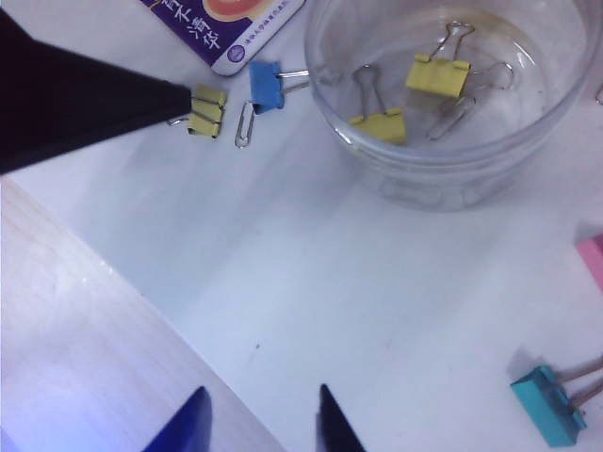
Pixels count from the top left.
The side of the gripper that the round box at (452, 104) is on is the right.
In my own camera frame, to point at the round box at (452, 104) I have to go up.
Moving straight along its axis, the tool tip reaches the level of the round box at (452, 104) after 0.14 metres.
